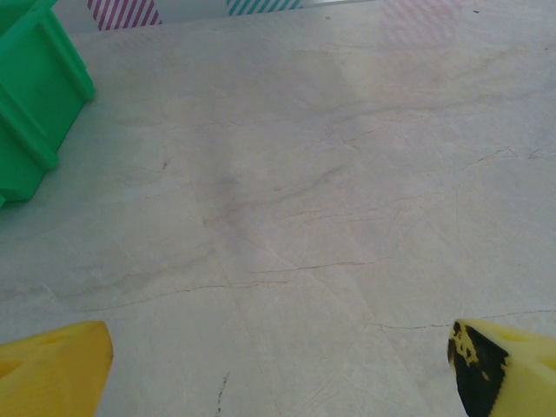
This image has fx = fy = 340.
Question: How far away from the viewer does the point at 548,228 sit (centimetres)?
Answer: I'd estimate 17.3 centimetres.

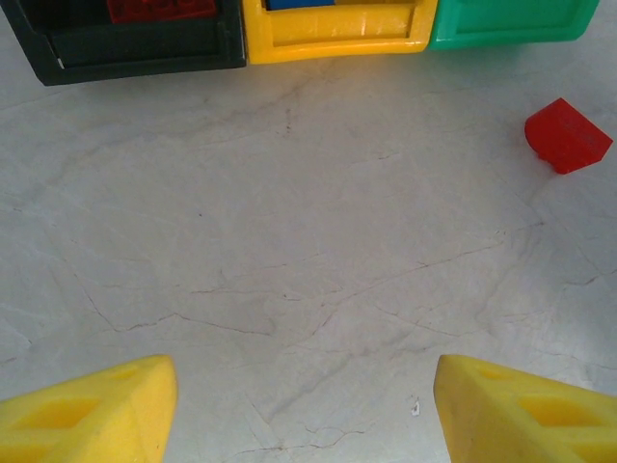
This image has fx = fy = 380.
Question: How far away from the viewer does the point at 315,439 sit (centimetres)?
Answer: I'd estimate 23.0 centimetres.

